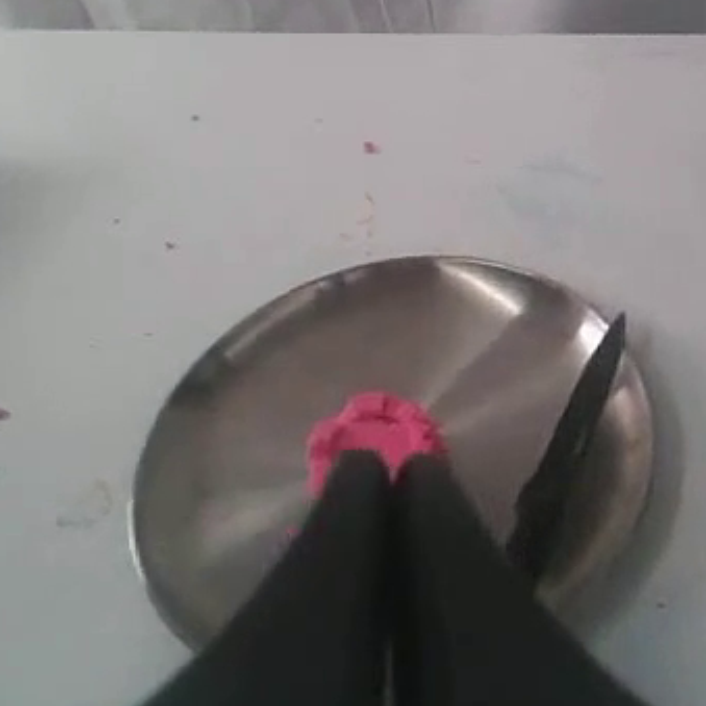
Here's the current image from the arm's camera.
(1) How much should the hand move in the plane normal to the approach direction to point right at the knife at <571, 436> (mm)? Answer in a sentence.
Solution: The alignment correction needed for the knife at <571, 436> in the gripper's frame is 96 mm right and 191 mm down.
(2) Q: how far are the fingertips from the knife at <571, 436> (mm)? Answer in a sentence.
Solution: The straight-line distance between the gripper tips and the knife at <571, 436> is 404 mm.
